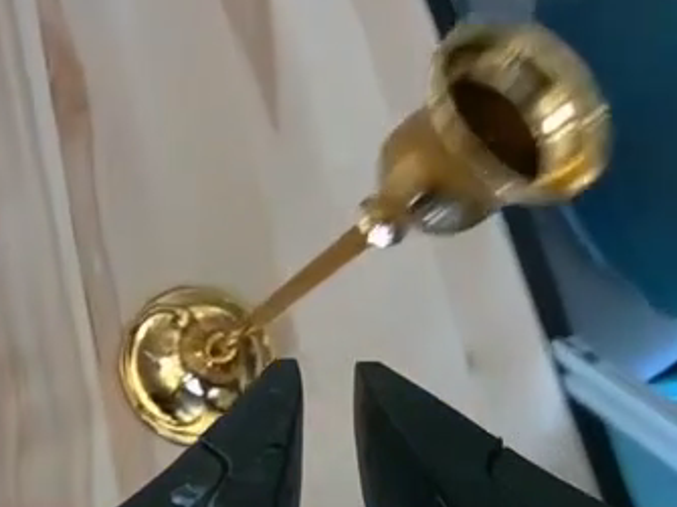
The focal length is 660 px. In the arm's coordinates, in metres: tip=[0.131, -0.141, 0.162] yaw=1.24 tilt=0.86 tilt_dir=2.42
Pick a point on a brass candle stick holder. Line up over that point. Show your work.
Brass candle stick holder: pixel (500, 146)
Spot straight below the gripper: (118, 500)
Gap right in the image ≈ 0.020 m
Gap up in the image ≈ 0.038 m
Image right, in the arm's axes = (cos(yaw), sin(yaw)) = (cos(1.24), sin(1.24)) = (0.325, 0.946)
Image up, in the arm's axes = (-sin(yaw), cos(yaw)) = (-0.946, 0.325)
Move = gap right × image right + gap up × image up = 0.020 × (0.325, 0.946) + 0.038 × (-0.946, 0.325) = (-0.029, 0.031) m
Goal = tip + move = (0.131, -0.141) + (-0.029, 0.031) = (0.102, -0.110) m
Length of the move = √((-0.029)² + 0.031²) = 0.042 m
Lined up to begin with (within 0.02 m)? 0.042 ≥ 0.02, so no
